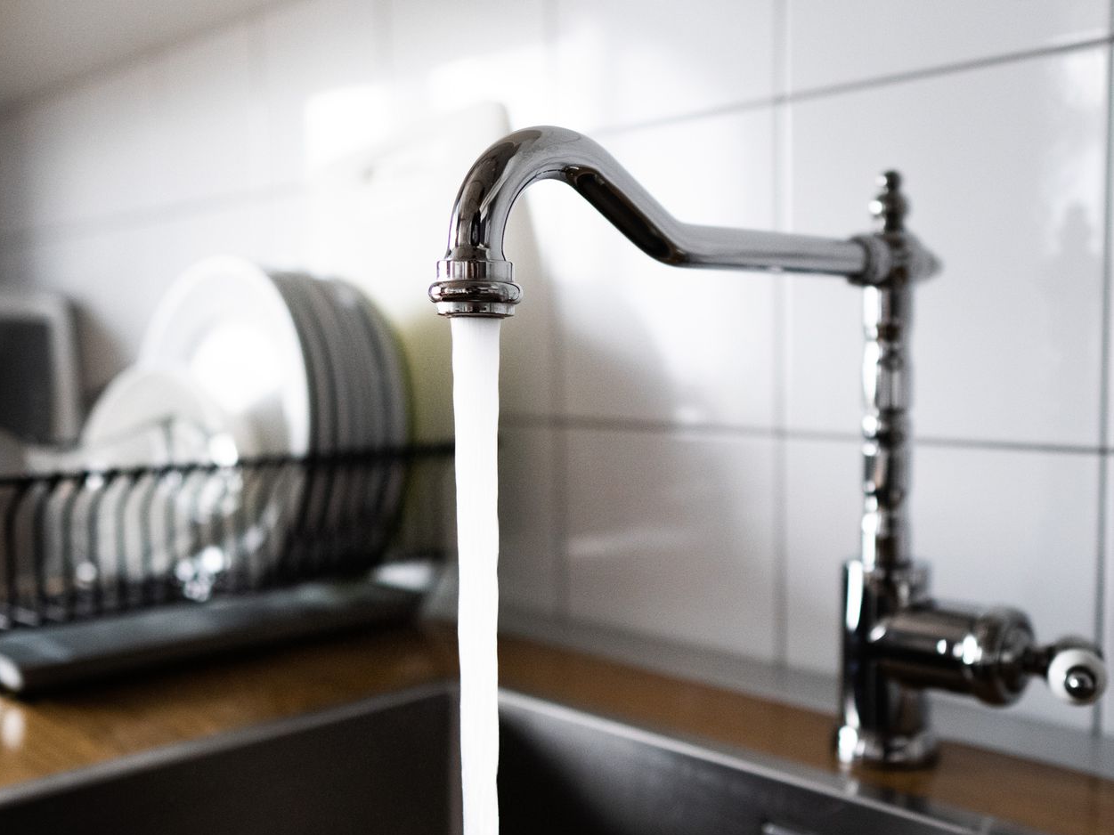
> Guess how far the white plate near (x=248, y=376) is from the lens. Give it in cm.
129 centimetres
> What's the camera depth reading for the curved faucet neck near (x=630, y=214) in cm?
87 centimetres
> depth from camera for pixel (x=769, y=257)
Give it in cm.
92 centimetres
